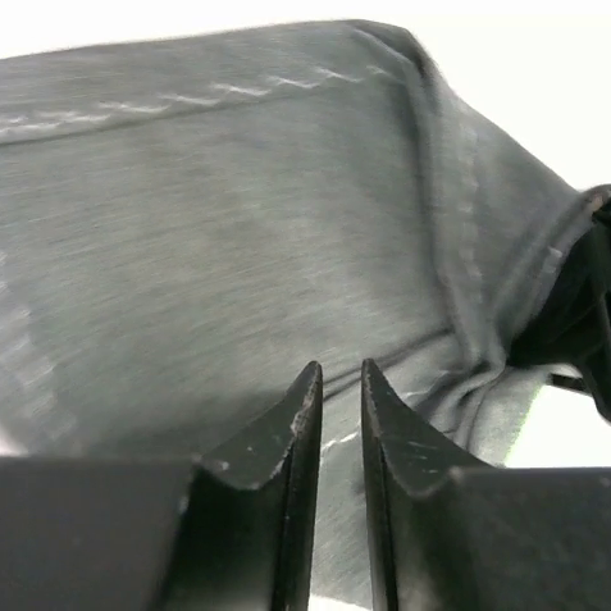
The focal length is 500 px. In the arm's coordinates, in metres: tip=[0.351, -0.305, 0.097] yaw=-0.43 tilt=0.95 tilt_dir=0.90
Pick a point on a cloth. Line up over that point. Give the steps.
Cloth: pixel (169, 223)
Spot straight below the gripper: (281, 351)
Offset right in the picture ≈ -0.048 m
Offset up in the picture ≈ 0.055 m
Picture right, in the arm's axes = (cos(yaw), sin(yaw)) = (cos(-0.43), sin(-0.43)) = (0.909, -0.417)
Picture up, in the arm's axes = (-sin(yaw), cos(yaw)) = (0.417, 0.909)
Move = offset right × picture right + offset up × picture up = -0.048 × (0.909, -0.417) + 0.055 × (0.417, 0.909) = (-0.021, 0.070) m
Target = tip + move = (0.351, -0.305) + (-0.021, 0.070) = (0.330, -0.235) m
Length of the move = √((-0.021)² + 0.070²) = 0.073 m
Lined up before moving (within 0.02 m)? 0.073 ≥ 0.02, so no
